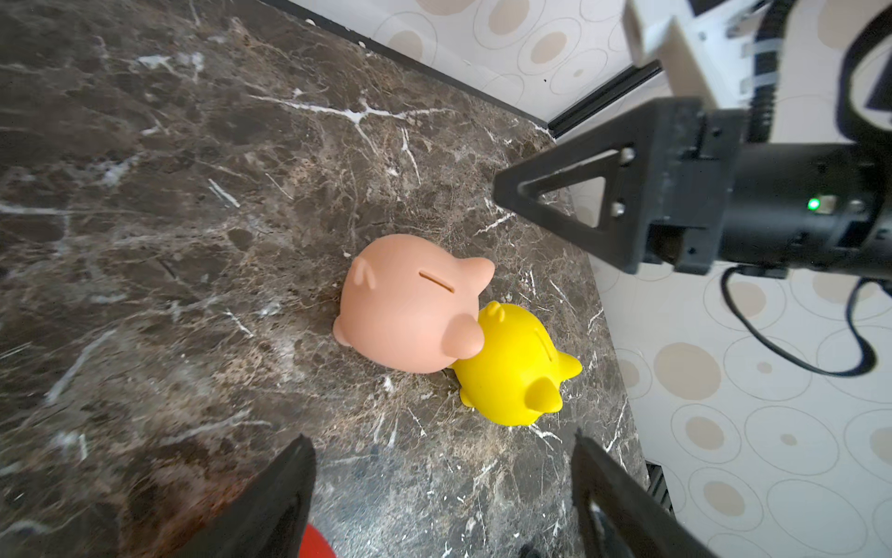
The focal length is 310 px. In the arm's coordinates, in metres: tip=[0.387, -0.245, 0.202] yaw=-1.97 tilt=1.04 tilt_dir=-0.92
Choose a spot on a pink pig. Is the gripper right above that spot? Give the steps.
Pink pig: at (410, 304)
Going straight down, the gripper lands at: (276, 429)
Offset right in the picture ≈ 0.049 m
Offset up in the picture ≈ 0.076 m
Picture right, in the arm's axes = (cos(yaw), sin(yaw)) = (cos(-1.97), sin(-1.97)) = (-0.389, -0.921)
Picture up, in the arm's axes = (-sin(yaw), cos(yaw)) = (0.921, -0.389)
Move = offset right × picture right + offset up × picture up = 0.049 × (-0.389, -0.921) + 0.076 × (0.921, -0.389) = (0.051, -0.075) m
Goal = tip + move = (0.387, -0.245) + (0.051, -0.075) = (0.438, -0.320) m
Distance to move = √(0.051² + (-0.075)²) = 0.091 m
Lined up (within 0.02 m)? 0.091 ≥ 0.02, so no
